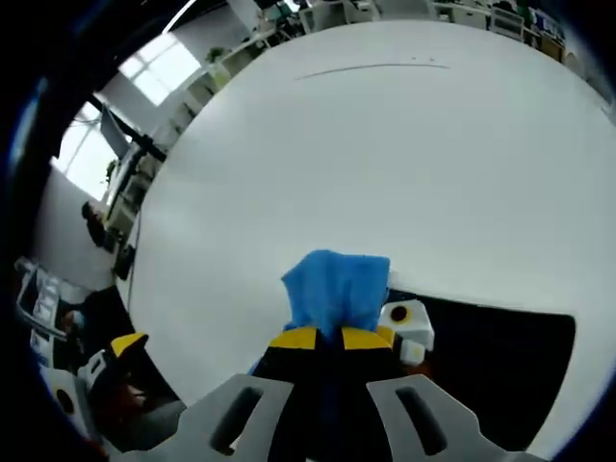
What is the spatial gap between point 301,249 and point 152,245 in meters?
0.34

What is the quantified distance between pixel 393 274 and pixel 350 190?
0.08 meters

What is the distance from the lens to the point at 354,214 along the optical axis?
0.540 ft

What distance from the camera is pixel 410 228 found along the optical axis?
0.14 meters

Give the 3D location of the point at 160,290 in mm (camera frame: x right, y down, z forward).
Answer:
(-249, 87, 239)

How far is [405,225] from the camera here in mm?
145

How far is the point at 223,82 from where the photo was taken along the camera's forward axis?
7.786 feet

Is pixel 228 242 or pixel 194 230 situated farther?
pixel 194 230

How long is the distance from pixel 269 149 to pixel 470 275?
0.851 ft

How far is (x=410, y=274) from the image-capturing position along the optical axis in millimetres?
130

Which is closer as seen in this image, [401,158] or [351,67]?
[401,158]

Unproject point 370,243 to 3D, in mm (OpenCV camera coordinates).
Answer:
(39, 6, 151)

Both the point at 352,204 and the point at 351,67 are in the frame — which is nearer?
the point at 352,204

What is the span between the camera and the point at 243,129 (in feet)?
1.00

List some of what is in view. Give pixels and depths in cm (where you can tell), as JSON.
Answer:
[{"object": "bunched blue cleaning cloth", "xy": [336, 291], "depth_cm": 11.1}, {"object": "dark rectangular mirror", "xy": [491, 361]}, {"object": "round white worktop", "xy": [386, 164], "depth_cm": 17.2}]

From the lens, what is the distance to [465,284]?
111 mm

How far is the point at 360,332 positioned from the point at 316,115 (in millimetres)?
261

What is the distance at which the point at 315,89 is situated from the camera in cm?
27.6
